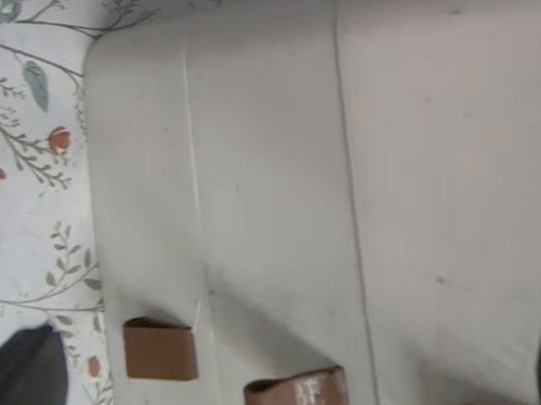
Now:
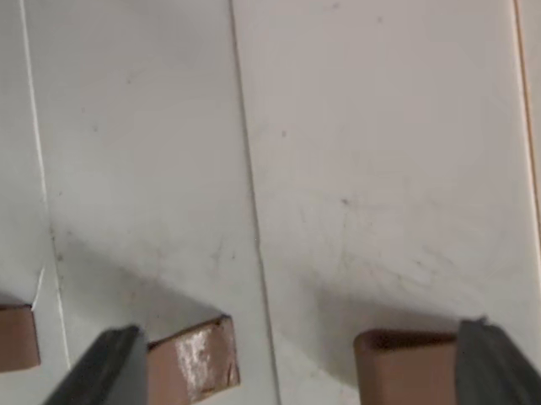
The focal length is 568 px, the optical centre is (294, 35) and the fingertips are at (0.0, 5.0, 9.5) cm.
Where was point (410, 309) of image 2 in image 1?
[501, 393]
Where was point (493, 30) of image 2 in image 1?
out of view
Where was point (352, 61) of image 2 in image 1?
[450, 153]
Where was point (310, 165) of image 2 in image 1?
[415, 240]
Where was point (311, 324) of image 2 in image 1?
[411, 390]
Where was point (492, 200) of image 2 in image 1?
out of view
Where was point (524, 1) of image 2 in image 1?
out of view
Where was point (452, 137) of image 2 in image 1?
out of view
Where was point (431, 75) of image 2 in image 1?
[521, 172]
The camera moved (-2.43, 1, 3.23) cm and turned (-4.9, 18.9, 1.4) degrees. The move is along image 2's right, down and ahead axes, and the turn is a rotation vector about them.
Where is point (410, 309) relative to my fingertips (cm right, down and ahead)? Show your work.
In image 1: (501, 393)
Lens distortion: small
With the camera's turn undone = (501, 393) rotated by (4.9, -18.9, -1.4) degrees = (307, 307)
Disparity in x = 307 − 410 = -103 px
Pixels from centre = 307 − 294 = 13 px
Depth = (focal length × move right − pixels from centre × move ahead) / disparity = (568 × (-2.43) − 13 × 3.23) / (-103) = (-1380.24 − 41.99) / (-103) = -1422.23 / (-103) = 13.8 cm
Right of the camera ≈ 2.8 cm
Down from the camera ≈ 6.3 cm
Offset = (right, down, depth) − fingertips = (2.8, 6.3, 13.8) − (0.0, 5.0, 9.5) = (2.8, 1.3, 4.3) cm
If I closed now, would that point be between the fingertips? no
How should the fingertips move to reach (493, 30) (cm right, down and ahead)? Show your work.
In image 1: out of view, so can't triangulate
Depth by eye ≈ 13.6 cm
Right of the camera = (x − centre x) × depth / focal length = (493 − 294) × 13.6 / 568 = 4.8 cm
Down from the camera = (y − centre y) × depth / focal length = (30 − 35) × 13.6 / 568 = -0.1 cm
Offset = (right, down, depth) − fingertips = (4.8, -0.1, 13.6) − (0.0, 5.0, 9.5) = (4.8, -5.1, 4.1) cm
If I closed now, would that point be between the fingertips? no
